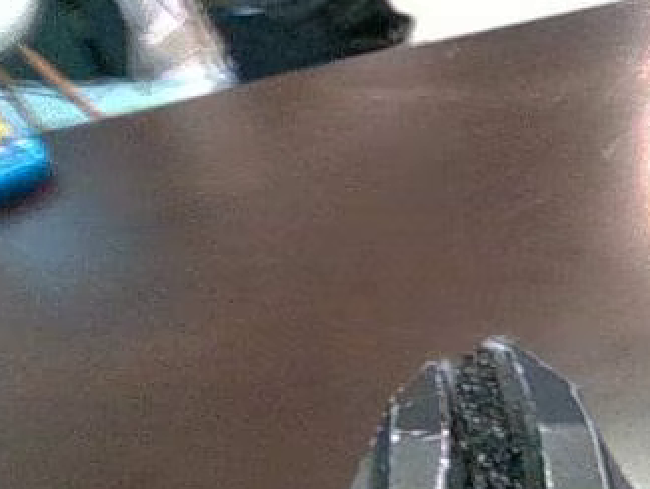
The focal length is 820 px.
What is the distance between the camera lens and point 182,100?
0.75m

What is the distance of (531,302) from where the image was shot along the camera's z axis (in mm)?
381

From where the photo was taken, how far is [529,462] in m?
0.08

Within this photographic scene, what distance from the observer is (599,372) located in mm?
331

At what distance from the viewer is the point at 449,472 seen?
0.08m

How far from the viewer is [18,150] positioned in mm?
643

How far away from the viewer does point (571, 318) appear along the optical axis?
363 mm

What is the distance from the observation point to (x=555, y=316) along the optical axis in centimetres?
36.8

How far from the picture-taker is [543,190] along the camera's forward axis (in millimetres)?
457
